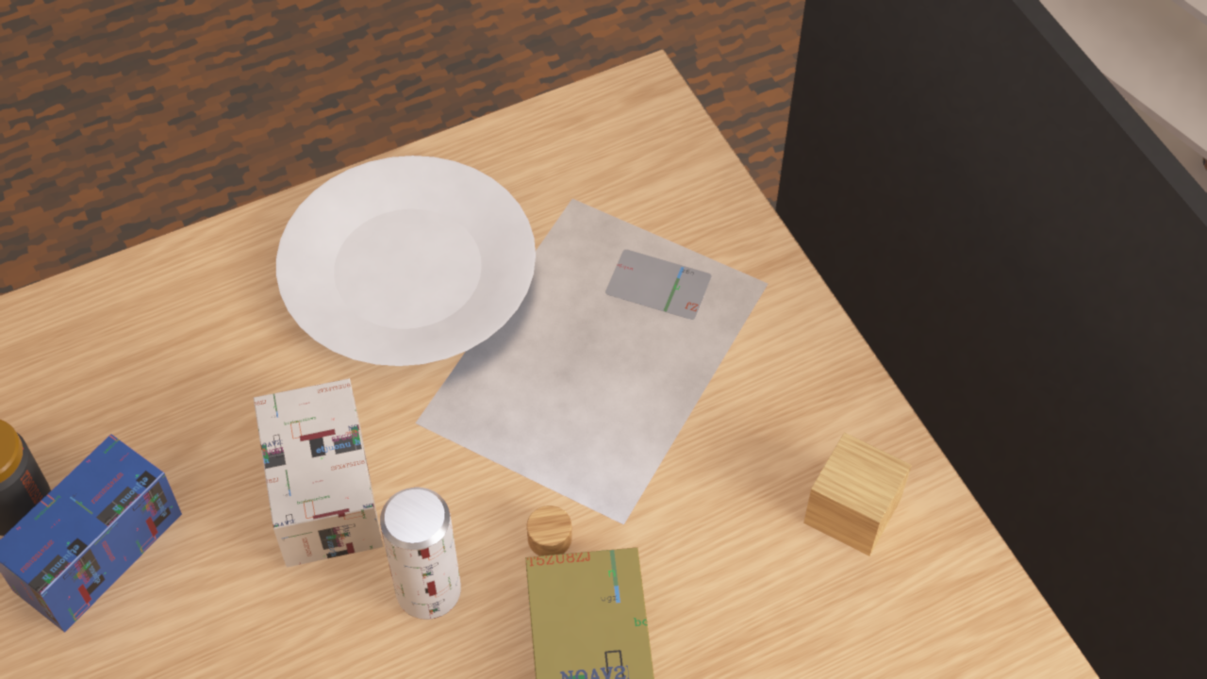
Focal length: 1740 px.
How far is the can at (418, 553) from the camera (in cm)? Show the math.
Actual size ≈ 5.1 cm
Endpoints: (387, 559), (454, 547)
Size in pixels = sqrt((454 - 387)^2 + (559 - 547)^2) = 68 px
Distance from the camera = focal length * actual size / size in pixels = 1740 * 5.1 / 68 = 130.5 cm
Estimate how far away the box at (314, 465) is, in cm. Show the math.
Actual size ≈ 14.2 cm
Endpoints: (299, 389), (332, 557)
Size in pixels = sqrt((332 - 299)^2 + (557 - 389)^2) = 171 px
Distance from the camera = focal length * actual size / size in pixels = 1740 * 14.2 / 171 = 144.5 cm
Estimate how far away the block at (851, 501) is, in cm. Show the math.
Actual size ≈ 8.3 cm
Endpoints: (834, 537), (878, 449)
Size in pixels = sqrt((878 - 834)^2 + (537 - 449)^2) = 98 px
Distance from the camera = focal length * actual size / size in pixels = 1740 * 8.3 / 98 = 147.4 cm
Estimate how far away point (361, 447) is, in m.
1.41
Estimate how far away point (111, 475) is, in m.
1.39
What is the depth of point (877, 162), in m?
1.80
